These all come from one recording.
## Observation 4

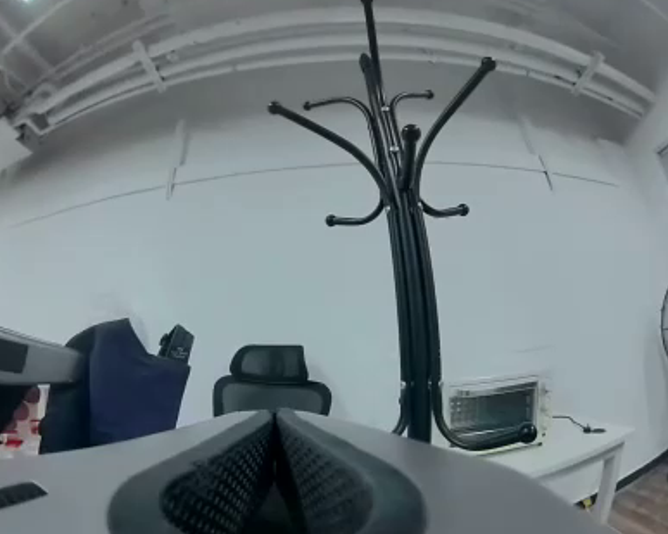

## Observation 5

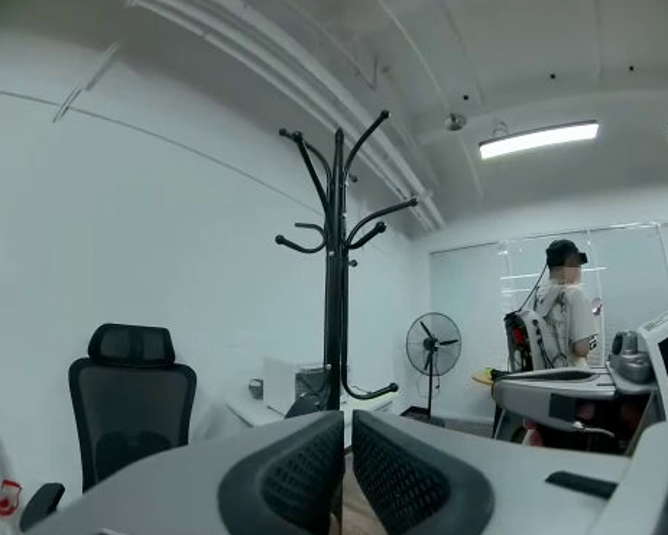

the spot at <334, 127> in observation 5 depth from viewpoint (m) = 1.75
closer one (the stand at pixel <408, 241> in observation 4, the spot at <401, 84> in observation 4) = stand at pixel <408, 241> in observation 4
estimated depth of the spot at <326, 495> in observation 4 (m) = 0.07
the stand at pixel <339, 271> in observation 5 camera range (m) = 0.49
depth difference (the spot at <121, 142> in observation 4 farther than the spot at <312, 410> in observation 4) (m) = 0.68
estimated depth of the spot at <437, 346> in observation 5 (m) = 2.43
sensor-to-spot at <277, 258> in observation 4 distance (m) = 1.38
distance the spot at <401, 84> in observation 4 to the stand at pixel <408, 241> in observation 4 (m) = 2.05
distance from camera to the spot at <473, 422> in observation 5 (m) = 2.06
